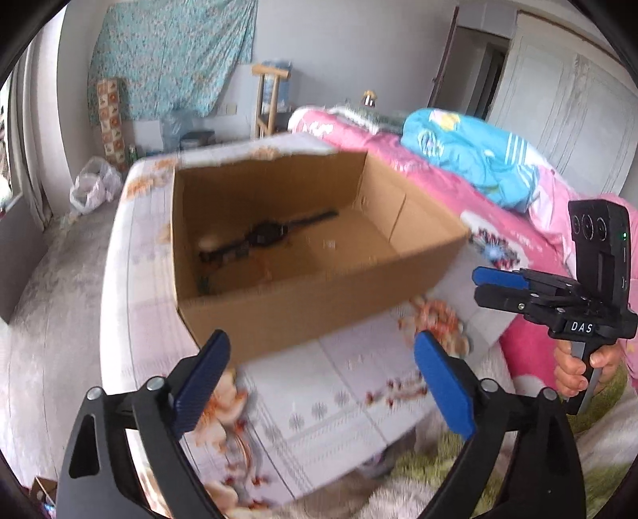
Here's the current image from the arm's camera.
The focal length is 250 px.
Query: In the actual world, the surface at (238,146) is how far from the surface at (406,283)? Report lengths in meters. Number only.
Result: 0.610
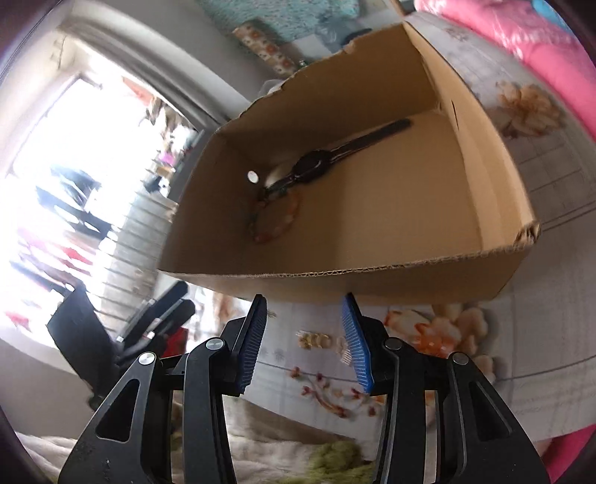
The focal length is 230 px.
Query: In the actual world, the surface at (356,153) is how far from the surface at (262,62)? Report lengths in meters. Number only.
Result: 2.020
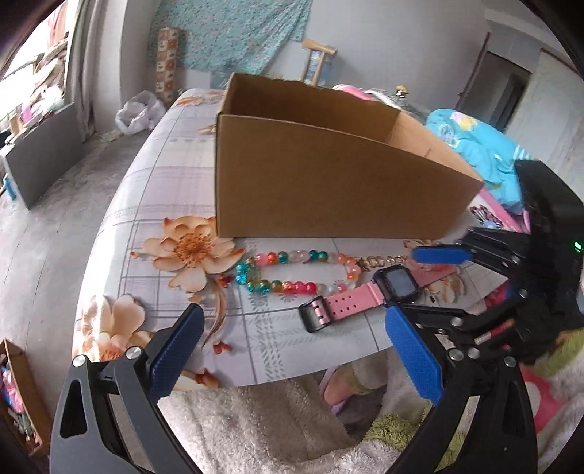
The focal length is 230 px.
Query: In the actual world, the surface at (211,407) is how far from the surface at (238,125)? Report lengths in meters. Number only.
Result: 0.191
